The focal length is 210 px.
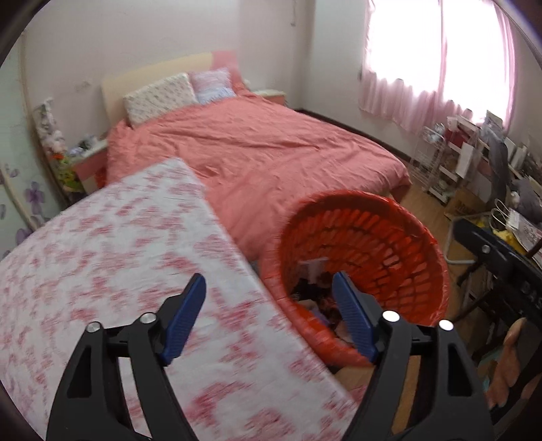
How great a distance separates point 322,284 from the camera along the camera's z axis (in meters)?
0.441

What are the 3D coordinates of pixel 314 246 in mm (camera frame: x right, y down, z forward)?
(87, 48, 403)

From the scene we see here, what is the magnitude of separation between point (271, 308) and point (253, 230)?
1.403 ft

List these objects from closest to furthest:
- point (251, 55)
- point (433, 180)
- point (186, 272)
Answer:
point (186, 272), point (433, 180), point (251, 55)

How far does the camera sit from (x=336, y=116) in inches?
99.11

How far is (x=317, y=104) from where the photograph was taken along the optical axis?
2648 mm

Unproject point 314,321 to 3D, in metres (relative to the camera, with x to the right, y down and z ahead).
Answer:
(0.048, 0.109, 0.208)

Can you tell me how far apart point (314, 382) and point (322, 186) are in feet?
2.242

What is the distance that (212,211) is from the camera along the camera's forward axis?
30.4 cm

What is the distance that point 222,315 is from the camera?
0.637 feet

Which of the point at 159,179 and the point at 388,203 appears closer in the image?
the point at 388,203

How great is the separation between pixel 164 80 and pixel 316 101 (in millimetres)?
2079

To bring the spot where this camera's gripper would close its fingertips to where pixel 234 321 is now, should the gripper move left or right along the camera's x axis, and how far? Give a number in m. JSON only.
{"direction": "left", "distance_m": 0.035}

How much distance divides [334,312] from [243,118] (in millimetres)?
1387

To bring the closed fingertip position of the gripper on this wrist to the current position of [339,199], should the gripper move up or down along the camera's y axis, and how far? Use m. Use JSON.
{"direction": "up", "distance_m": 0.073}

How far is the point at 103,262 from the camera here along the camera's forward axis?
0.751ft

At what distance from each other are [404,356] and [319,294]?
0.408 m

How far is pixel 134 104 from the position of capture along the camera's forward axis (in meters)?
1.378

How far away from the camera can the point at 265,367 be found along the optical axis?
0.158m

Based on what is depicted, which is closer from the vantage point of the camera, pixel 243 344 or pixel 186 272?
pixel 243 344

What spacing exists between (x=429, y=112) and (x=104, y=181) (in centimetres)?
309.1

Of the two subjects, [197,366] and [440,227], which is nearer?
[197,366]

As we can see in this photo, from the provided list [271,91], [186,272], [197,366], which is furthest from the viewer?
[271,91]

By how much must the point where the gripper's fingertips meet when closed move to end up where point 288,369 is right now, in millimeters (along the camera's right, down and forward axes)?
(16, 100, 26)

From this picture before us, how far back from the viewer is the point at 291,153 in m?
0.971

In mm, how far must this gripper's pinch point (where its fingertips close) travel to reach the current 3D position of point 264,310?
88

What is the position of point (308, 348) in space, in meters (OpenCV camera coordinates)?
(0.036, 0.120, 0.171)
